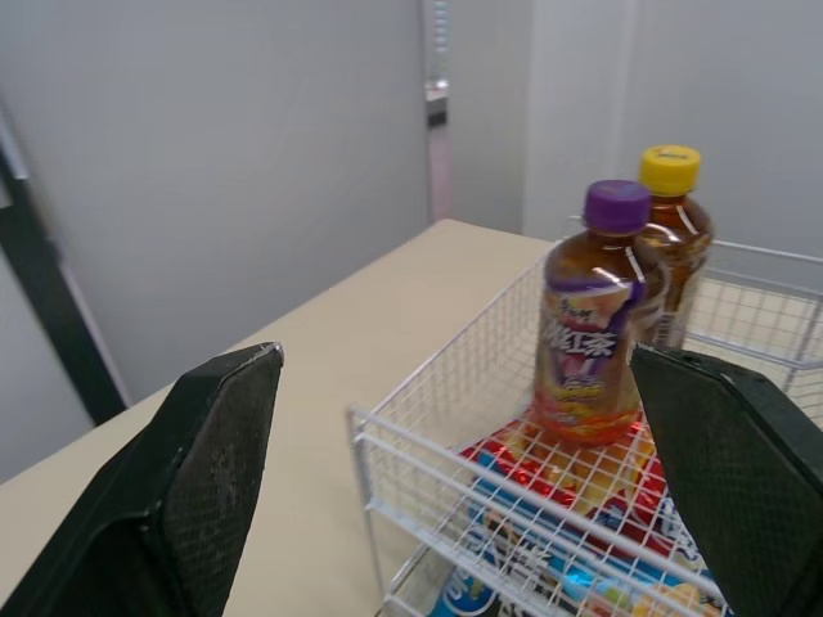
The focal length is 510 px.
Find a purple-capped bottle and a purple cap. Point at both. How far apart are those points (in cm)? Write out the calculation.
Purple-capped bottle: at (607, 282), depth ~ 23.3 cm
Purple cap: at (619, 205), depth ~ 22.0 cm
Gap across the image ~ 3.3 cm
Depth gap = 23.3 - 22.0 = 1.3 cm
Straight-line distance = sqrt(gap across the image**2 + depth gap**2) = sqrt(3.3**2 + 1.3**2) = 3.5 cm
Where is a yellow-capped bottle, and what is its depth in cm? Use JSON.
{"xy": [678, 230], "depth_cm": 26.1}
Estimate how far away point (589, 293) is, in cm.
23.7
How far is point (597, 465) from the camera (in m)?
0.293
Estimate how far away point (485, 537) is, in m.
0.301
